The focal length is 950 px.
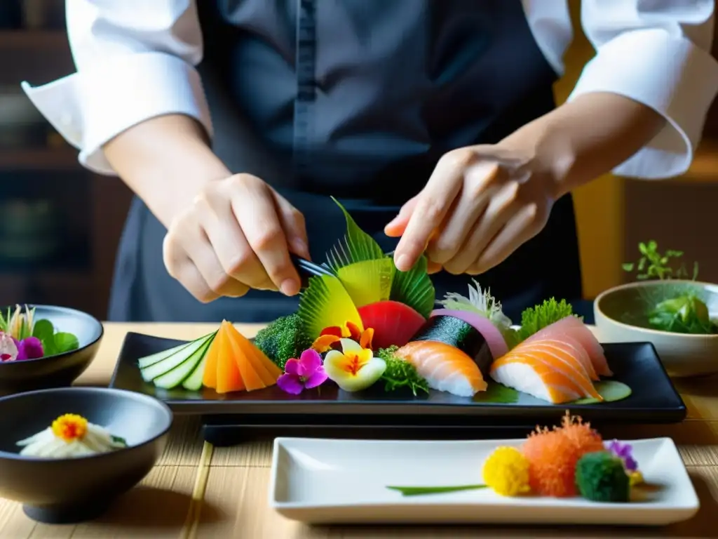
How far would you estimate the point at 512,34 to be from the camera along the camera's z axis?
161 centimetres

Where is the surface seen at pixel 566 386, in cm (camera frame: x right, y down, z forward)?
(24, 14, 110)

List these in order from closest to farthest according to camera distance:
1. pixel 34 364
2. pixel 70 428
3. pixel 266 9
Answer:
pixel 70 428 < pixel 34 364 < pixel 266 9

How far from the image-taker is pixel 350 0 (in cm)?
157

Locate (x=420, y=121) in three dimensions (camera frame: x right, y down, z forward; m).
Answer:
(0.10, -0.25, 1.60)

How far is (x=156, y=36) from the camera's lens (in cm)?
153

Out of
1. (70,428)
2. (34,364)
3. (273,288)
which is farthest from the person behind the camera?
(273,288)

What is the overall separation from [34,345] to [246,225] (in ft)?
0.97

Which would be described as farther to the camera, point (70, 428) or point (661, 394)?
point (661, 394)

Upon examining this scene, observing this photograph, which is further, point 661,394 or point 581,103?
point 581,103

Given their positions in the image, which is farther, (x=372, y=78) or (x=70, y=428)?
(x=372, y=78)

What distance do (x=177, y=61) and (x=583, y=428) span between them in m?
0.92

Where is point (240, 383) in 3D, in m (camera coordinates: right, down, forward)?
(-0.14, 0.13, 1.12)

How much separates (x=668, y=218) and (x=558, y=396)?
2.09 metres

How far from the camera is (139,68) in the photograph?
4.94 ft

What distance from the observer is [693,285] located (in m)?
1.43

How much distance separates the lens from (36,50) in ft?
9.71

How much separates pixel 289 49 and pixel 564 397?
806 millimetres

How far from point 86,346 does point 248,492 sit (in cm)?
31

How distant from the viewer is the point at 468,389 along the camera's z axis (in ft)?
3.61

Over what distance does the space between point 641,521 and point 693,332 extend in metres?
0.50

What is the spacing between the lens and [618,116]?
4.89 feet

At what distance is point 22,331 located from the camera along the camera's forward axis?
4.00 ft
